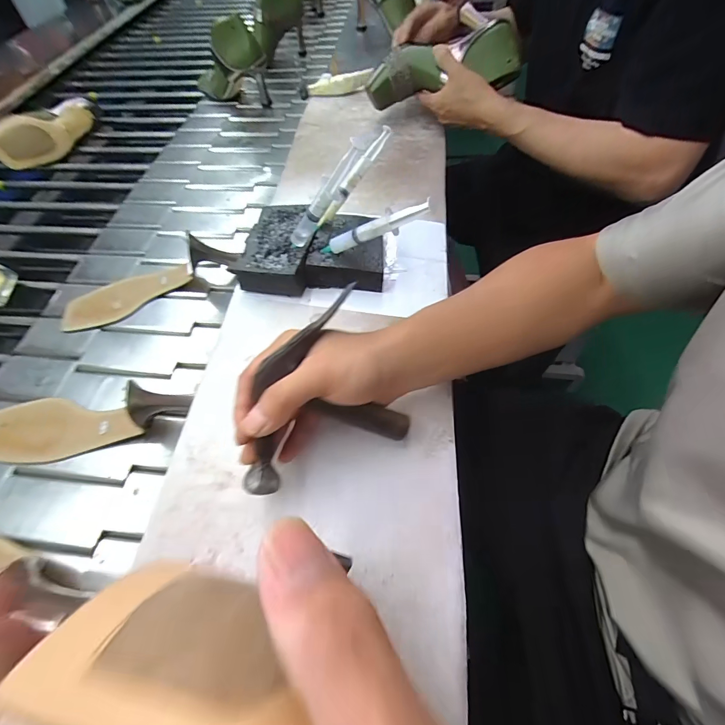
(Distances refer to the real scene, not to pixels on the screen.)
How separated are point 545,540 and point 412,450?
0.267 metres

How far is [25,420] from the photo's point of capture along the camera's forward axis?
1.395 ft

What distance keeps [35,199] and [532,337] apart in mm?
866

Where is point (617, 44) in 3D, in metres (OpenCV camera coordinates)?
(0.336, -0.419, 0.500)

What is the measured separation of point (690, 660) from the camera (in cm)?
24.2

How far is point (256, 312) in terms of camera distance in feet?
1.417

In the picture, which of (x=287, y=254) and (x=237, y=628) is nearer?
(x=237, y=628)

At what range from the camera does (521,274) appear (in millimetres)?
339

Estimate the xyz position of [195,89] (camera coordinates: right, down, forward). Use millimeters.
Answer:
(-414, -674, 938)

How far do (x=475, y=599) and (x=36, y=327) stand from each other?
2.189 ft

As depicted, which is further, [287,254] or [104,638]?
[287,254]

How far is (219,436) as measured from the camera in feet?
1.133

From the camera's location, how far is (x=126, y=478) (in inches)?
15.33

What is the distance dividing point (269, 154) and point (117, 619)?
80.6 centimetres

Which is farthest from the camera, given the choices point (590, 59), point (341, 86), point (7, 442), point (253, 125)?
point (253, 125)

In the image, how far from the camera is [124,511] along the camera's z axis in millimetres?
372

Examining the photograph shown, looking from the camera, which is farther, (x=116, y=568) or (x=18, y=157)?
(x=18, y=157)

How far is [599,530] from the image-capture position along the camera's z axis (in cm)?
33.7

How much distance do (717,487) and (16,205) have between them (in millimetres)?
1006

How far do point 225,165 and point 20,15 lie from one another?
2112 mm

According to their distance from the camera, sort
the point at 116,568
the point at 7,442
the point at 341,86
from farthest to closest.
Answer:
the point at 341,86 > the point at 7,442 > the point at 116,568

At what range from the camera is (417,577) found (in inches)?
11.22

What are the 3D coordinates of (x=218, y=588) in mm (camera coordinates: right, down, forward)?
(-46, 72, 122)
